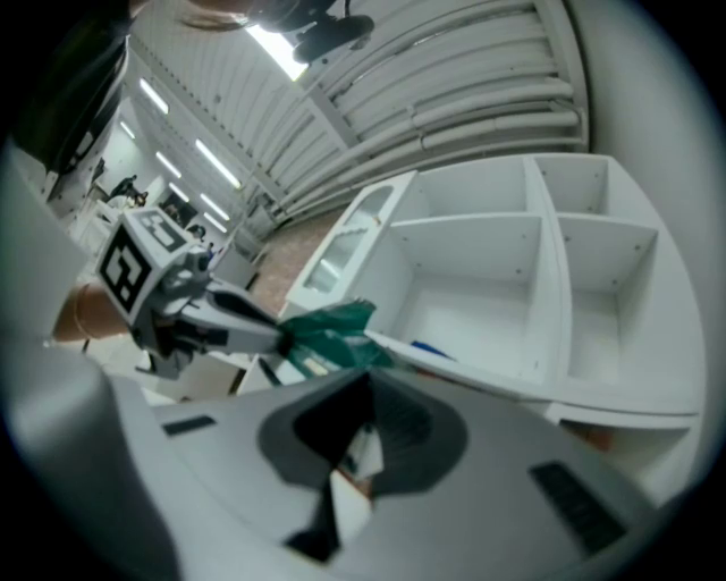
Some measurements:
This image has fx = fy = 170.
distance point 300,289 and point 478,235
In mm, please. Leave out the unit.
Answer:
528
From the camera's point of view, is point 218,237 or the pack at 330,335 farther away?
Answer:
point 218,237
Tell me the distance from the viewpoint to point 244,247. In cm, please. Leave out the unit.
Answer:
289.2
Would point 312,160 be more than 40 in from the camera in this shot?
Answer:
Yes.
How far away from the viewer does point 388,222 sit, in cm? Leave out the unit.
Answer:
48.5
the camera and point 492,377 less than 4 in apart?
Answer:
No.
